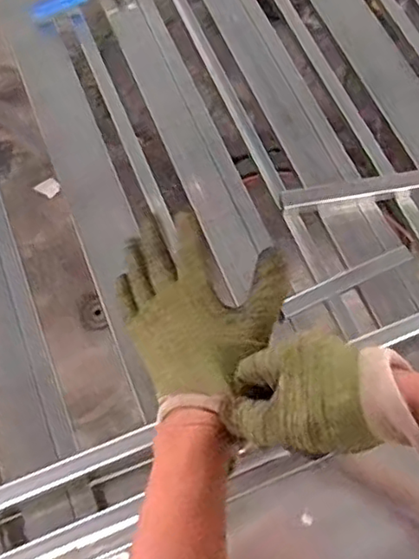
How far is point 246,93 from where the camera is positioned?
36.78 inches

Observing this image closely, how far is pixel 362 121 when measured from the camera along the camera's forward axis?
909mm

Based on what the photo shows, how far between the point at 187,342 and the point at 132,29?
0.647m

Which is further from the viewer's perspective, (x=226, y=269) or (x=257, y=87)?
(x=257, y=87)

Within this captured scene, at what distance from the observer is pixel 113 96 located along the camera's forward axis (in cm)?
93.1

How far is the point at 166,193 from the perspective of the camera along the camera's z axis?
34.50 inches

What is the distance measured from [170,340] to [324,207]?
39.0 centimetres

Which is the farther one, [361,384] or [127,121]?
[127,121]

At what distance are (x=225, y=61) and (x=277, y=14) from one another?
0.138m

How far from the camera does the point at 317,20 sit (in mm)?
987

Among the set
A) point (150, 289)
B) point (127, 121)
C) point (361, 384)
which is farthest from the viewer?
point (127, 121)

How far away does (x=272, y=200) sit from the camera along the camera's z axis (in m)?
0.858

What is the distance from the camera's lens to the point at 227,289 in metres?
0.819

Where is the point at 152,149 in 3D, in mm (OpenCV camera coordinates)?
(-83, -191, 898)

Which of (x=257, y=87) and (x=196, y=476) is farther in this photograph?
(x=257, y=87)

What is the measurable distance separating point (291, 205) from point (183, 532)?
514mm

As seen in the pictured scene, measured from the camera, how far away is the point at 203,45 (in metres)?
0.971

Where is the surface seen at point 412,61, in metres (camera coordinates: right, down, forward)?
(0.315, -0.339, 0.942)

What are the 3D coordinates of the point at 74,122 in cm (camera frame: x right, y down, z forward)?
(-20.5, -23.7, 91.9)

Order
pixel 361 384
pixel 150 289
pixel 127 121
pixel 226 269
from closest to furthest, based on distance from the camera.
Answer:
pixel 361 384 → pixel 150 289 → pixel 226 269 → pixel 127 121

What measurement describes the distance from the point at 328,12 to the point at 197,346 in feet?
2.317

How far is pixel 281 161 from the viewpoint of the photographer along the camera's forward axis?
896 mm

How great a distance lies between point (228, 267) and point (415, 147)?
342mm
